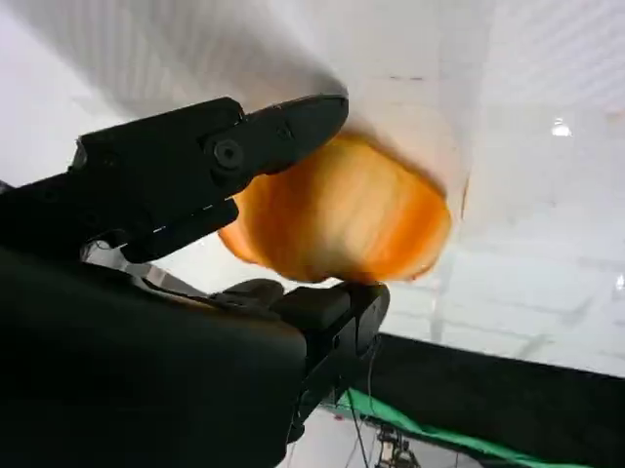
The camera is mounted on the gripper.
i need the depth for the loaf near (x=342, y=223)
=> 13.1 cm.
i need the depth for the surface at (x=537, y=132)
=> 11.6 cm.
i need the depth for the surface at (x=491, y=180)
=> 14.5 cm.
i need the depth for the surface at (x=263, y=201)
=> 13.9 cm.
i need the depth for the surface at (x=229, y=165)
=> 8.4 cm.
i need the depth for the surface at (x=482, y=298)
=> 27.1 cm.
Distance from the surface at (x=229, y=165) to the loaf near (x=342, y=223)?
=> 5.6 cm.
